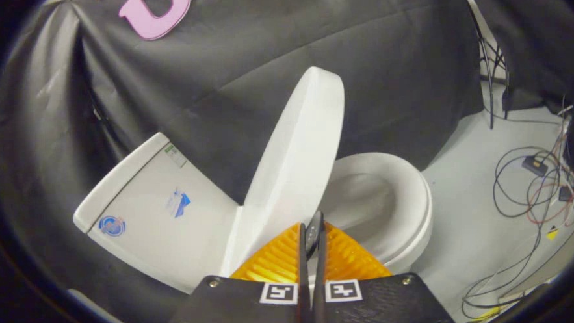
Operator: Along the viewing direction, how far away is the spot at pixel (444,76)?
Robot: The camera is 53.4 cm from the spot at pixel (444,76).
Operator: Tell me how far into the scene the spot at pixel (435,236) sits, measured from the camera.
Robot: Estimated at 48.6 cm.
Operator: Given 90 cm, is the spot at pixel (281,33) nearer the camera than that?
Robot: yes
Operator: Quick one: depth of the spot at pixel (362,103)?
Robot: About 62.5 cm from the camera.
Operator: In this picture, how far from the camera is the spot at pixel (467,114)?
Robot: I'd estimate 68.3 cm.
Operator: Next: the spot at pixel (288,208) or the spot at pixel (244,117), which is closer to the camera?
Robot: The spot at pixel (288,208) is the nearer one.
